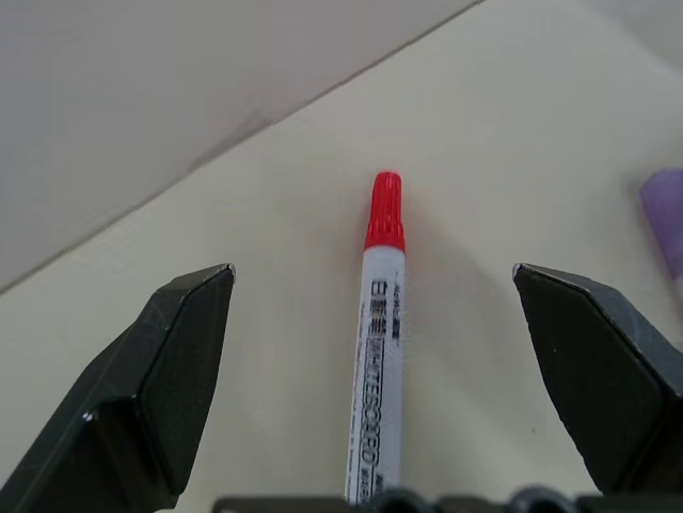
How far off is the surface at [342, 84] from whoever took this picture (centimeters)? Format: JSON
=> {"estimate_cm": 18.5}
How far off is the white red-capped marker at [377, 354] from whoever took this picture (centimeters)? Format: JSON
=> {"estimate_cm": 12.2}
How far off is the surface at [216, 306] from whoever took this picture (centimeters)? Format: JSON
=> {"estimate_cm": 9.0}
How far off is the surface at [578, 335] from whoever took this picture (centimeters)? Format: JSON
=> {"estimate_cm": 7.7}
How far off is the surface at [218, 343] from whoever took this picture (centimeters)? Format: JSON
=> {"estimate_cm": 9.0}
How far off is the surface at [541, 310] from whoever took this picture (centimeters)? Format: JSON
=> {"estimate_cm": 9.1}
